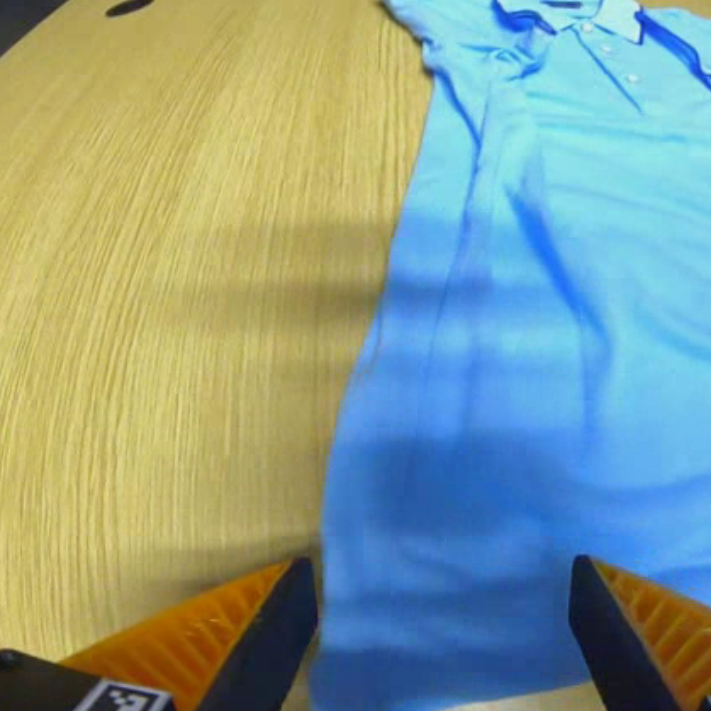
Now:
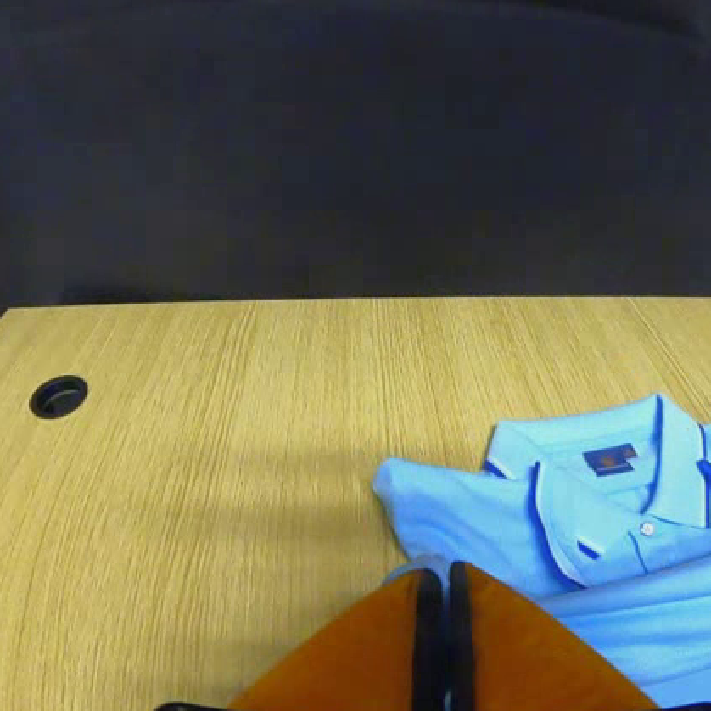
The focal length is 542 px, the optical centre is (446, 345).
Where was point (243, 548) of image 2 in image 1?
[275, 36]
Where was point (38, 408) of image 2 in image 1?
[111, 13]
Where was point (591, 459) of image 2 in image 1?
[546, 1]
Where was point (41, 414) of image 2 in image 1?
[113, 15]
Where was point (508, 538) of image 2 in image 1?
[474, 13]
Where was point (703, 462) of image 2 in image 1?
[639, 14]
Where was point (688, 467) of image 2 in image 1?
[625, 14]
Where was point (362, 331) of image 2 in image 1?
out of view
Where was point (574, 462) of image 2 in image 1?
out of view
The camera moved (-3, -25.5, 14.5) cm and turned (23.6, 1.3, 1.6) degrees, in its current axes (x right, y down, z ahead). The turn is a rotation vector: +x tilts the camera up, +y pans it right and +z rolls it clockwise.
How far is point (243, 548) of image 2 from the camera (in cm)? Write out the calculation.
In image 1: (275, 36)
Lens distortion: too large to triangulate
Depth by eye ≈ 29.4 cm
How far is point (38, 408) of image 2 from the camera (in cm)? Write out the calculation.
In image 1: (111, 13)
Lens distortion: too large to triangulate
Depth by eye ≈ 36.3 cm
